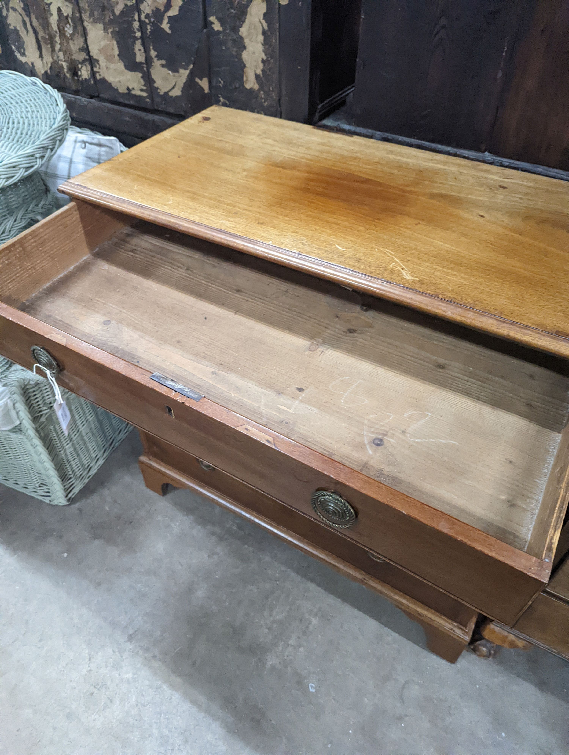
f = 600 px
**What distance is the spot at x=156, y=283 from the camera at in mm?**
I'd say 1143 mm.

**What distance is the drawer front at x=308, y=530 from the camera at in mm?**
I'd say 1173 mm.

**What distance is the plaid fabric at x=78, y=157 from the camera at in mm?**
I'd say 1562 mm.

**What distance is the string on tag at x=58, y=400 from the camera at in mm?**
I'd say 1047 mm.

